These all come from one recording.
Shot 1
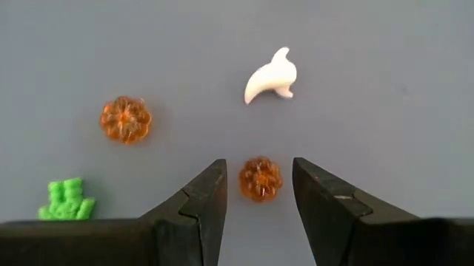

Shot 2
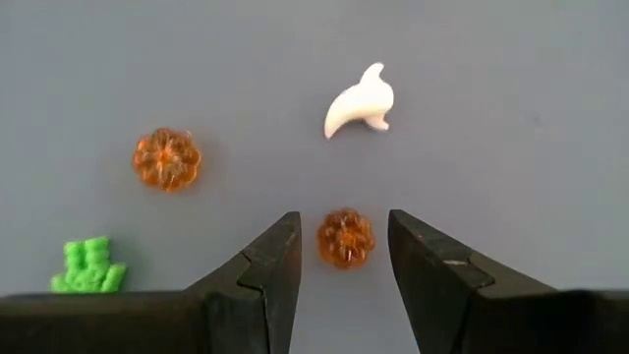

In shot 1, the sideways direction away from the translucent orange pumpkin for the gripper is right.
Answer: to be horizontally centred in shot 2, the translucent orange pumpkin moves right.
